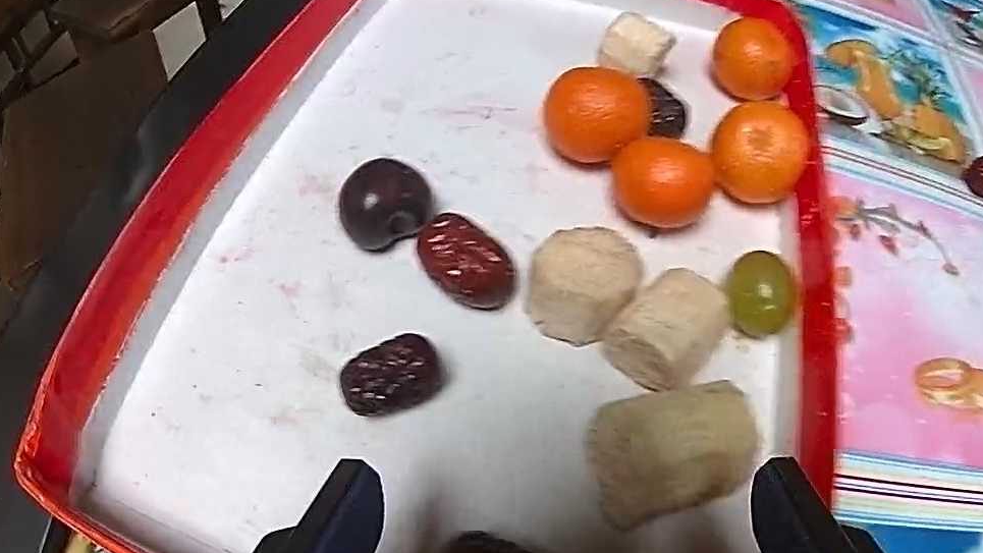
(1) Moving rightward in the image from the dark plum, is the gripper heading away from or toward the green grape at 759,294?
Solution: toward
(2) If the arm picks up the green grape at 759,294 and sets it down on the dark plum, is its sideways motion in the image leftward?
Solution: yes
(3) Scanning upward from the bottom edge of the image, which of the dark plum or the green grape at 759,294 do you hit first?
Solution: the green grape
